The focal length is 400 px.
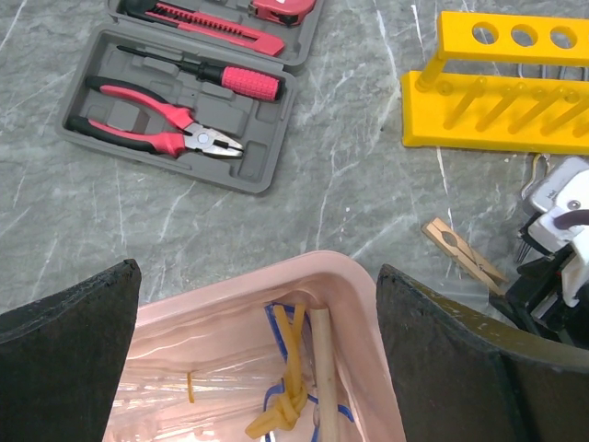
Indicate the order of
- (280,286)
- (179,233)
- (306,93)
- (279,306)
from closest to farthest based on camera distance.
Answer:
1. (280,286)
2. (279,306)
3. (179,233)
4. (306,93)

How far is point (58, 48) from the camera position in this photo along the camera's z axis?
0.382 m

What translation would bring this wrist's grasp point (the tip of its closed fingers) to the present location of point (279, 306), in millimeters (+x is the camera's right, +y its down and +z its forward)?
(1, 54, 188)

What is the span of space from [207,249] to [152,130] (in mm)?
122

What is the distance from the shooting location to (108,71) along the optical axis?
1.229 feet

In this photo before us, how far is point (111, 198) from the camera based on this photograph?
36.1 cm

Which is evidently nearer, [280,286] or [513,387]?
[513,387]

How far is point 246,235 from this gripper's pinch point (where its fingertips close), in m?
0.222

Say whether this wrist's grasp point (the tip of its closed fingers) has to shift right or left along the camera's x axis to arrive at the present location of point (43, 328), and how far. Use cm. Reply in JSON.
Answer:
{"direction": "left", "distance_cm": 4.1}

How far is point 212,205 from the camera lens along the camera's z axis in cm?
37.0

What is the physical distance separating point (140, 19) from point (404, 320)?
38.8 centimetres

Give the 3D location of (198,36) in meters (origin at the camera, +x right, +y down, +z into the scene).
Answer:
(-0.093, -0.178, 0.378)

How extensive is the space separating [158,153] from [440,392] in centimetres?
32.6

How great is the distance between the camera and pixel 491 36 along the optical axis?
338mm

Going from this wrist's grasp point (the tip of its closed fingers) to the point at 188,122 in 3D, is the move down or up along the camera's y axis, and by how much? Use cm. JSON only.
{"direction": "up", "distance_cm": 10.9}

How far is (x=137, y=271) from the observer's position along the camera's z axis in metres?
0.146

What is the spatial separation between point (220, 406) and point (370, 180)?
0.246 m

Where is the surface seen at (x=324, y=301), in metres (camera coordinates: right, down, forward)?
(0.022, 0.061, 0.304)

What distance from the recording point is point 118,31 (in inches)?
14.43

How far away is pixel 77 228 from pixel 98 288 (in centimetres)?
28.1

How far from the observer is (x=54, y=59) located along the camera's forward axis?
0.380m

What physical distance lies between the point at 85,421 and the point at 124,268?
1.88 inches

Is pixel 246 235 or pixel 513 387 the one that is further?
pixel 246 235

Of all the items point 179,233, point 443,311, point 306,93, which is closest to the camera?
point 443,311

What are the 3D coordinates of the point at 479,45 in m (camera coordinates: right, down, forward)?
(0.147, -0.140, 0.323)

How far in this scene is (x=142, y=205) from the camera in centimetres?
36.3

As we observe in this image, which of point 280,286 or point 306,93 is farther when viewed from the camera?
point 306,93
